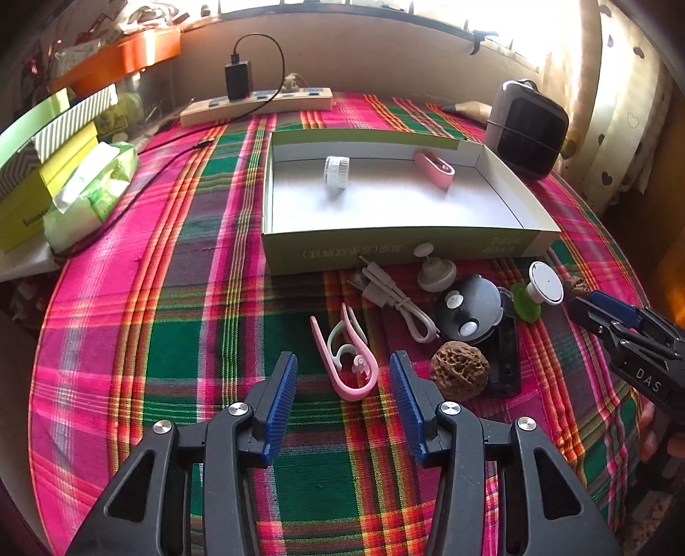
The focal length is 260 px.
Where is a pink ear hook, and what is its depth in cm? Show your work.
Position in the image: (364, 363)
Opposite edges: (323, 362), (366, 345)
Apparent size = sqrt((366 - 323)^2 + (362 - 345)^2) = 46 px
True size ≈ 2.3 cm
Distance = focal length * true size / apparent size = 260 * 2.3 / 46 = 13.0 cm
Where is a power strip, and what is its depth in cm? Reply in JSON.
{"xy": [310, 97], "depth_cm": 32.5}
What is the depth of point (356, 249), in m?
0.149
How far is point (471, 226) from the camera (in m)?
0.147
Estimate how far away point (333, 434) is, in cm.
11.3
